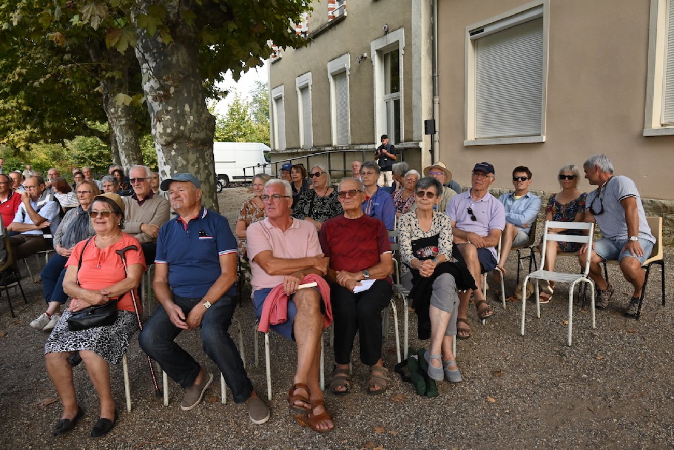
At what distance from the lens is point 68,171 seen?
31.9 m

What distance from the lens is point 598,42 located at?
7.80 m

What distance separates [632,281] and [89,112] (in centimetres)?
1559

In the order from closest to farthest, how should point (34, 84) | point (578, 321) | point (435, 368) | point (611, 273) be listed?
point (435, 368) → point (578, 321) → point (611, 273) → point (34, 84)

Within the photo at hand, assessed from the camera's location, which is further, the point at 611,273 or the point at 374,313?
the point at 611,273

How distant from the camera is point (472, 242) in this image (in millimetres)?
4758

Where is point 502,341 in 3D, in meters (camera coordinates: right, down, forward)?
(1.42, 1.00, 4.21)

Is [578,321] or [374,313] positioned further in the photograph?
[578,321]

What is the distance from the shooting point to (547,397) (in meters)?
3.26

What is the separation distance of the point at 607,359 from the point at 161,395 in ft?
11.0

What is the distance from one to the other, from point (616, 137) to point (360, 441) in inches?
275

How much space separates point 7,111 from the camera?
15.2 m

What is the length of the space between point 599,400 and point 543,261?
6.27 ft

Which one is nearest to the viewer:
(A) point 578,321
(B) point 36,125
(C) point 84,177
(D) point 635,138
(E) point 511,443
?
(E) point 511,443

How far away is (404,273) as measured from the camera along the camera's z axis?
413 cm

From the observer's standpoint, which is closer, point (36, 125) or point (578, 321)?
point (578, 321)

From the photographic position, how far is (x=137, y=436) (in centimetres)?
302

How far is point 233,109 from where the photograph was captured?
158 feet

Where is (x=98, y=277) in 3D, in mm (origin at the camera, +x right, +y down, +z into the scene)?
(-1696, 375, 3479)

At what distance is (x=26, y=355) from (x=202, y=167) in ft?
8.41

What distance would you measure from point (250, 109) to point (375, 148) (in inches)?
1898

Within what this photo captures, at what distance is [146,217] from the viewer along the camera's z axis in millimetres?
5188

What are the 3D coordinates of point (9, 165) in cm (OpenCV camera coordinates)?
(-2064, -378, 3081)
